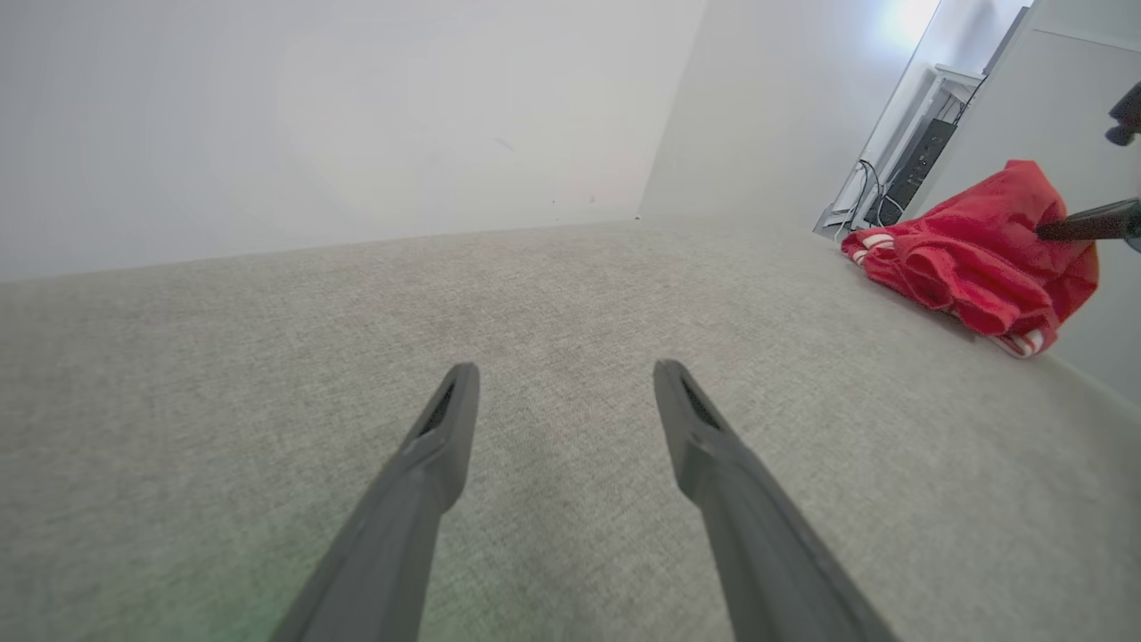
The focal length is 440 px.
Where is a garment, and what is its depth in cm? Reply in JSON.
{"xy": [972, 250], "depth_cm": 32.3}
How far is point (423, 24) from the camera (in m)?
0.340
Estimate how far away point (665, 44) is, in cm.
52.1
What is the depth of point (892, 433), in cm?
18.5
